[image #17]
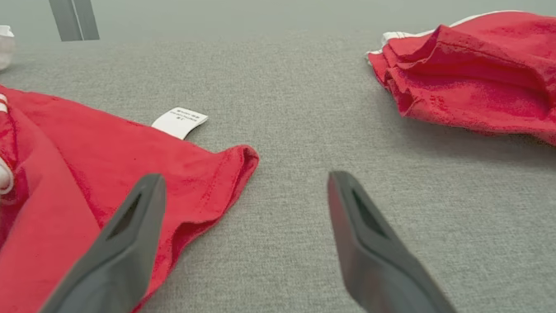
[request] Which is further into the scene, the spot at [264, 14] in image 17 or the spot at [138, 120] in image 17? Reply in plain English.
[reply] The spot at [264, 14] in image 17 sits farther back.
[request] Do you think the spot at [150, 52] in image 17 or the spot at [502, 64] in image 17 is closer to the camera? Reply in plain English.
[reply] The spot at [502, 64] in image 17 is in front.
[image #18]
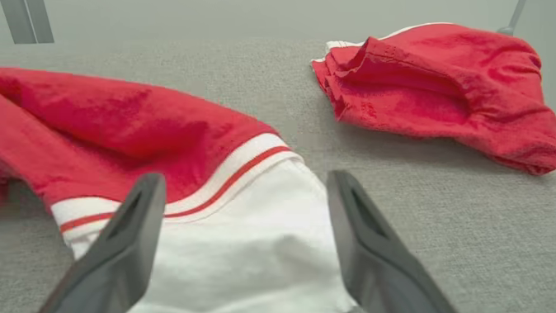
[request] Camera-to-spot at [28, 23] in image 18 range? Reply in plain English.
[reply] 69.7 centimeters, roughly.
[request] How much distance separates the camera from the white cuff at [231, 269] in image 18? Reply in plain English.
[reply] The white cuff at [231, 269] in image 18 sits about 18.6 centimeters away.
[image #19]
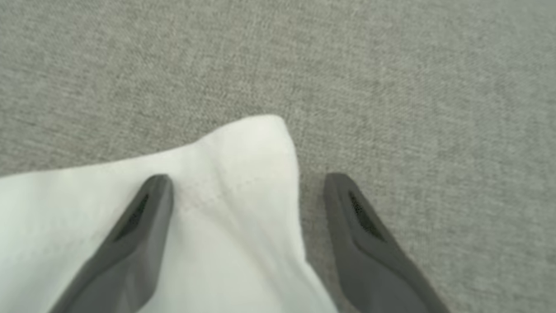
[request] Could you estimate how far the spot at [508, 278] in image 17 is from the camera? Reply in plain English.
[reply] The depth is 20.7 centimeters.
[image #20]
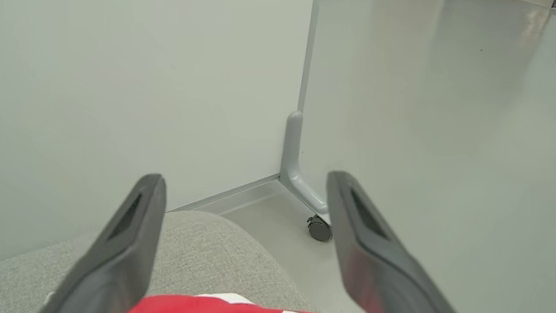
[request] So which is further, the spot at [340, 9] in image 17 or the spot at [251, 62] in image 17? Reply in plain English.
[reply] The spot at [340, 9] in image 17 sits farther back.
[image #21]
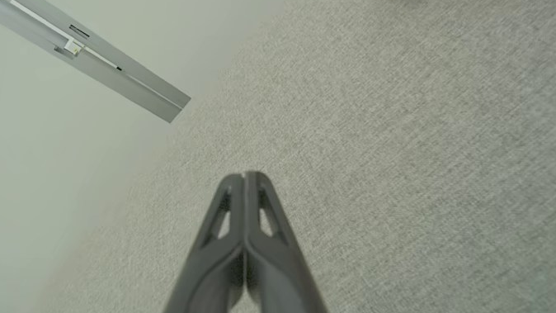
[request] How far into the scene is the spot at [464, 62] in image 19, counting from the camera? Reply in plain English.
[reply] 13.7 centimeters, roughly.
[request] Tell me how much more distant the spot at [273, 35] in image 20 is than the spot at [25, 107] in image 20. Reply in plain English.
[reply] 21.8 centimeters, approximately.
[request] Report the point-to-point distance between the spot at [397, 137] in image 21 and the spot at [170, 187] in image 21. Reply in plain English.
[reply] About 21.4 centimeters apart.
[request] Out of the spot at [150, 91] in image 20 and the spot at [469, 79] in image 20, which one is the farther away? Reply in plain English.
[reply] It's the spot at [469, 79] in image 20.
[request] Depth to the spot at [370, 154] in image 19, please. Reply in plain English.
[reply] It's about 12.1 centimeters away.
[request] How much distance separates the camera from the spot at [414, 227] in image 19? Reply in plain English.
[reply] 11.4 centimeters.
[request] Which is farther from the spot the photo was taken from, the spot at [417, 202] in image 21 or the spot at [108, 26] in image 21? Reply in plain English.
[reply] It would be the spot at [108, 26] in image 21.
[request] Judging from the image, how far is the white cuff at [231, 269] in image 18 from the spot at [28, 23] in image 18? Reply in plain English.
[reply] About 73.7 centimeters apart.
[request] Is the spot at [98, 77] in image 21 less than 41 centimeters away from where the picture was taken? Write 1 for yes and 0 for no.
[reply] 0
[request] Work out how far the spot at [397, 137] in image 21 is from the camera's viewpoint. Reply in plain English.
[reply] Approximately 20.2 centimeters.
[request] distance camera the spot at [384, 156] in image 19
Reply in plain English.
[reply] That's 12.1 centimeters.
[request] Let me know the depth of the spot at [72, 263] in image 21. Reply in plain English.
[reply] About 45.9 centimeters.
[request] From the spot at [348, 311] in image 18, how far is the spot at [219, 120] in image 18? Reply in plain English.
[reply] About 11.1 centimeters apart.
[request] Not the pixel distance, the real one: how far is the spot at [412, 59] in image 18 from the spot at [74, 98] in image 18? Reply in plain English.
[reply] About 20.6 centimeters apart.
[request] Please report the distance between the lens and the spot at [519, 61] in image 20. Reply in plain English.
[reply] Looks like 201.4 centimeters.
